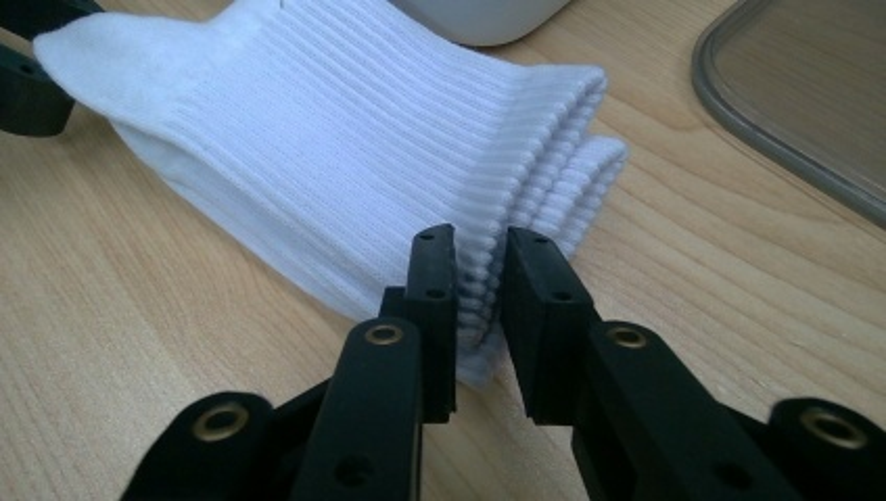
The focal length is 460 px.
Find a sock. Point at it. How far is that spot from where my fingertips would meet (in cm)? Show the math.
Where the fingertips would meet: at (478, 276), depth ≈ 11.2 cm
Sock: at (339, 132), depth ≈ 13.1 cm
Ahead = object depth − fingertip depth = 13.1 − 11.2 = 1.9 cm
Right of the fingertips ≈ -3.8 cm
Down from the fingertips ≈ -4.1 cm
Total distance = √(ahead² + right² + down²) = √(1.9² + (-3.8)² + (-4.1)²) = 5.9 cm
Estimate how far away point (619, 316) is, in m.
0.125
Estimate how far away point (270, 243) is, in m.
0.118
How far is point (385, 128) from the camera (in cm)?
13.4
